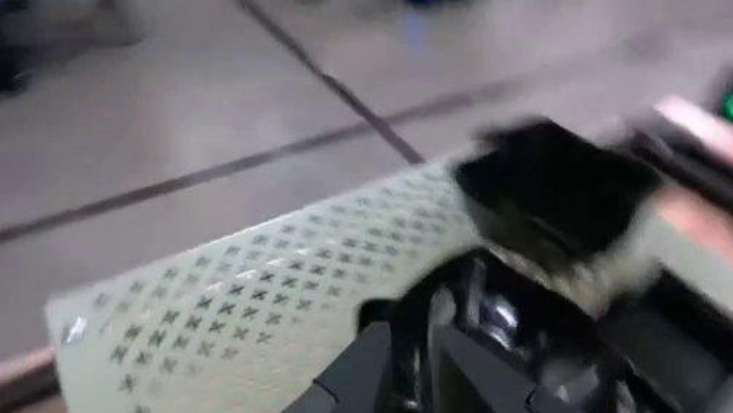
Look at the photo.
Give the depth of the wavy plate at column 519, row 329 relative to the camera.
189 millimetres

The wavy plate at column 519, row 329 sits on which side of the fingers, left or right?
right

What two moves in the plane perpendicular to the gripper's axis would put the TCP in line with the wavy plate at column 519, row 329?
right by 47 millimetres / down by 33 millimetres

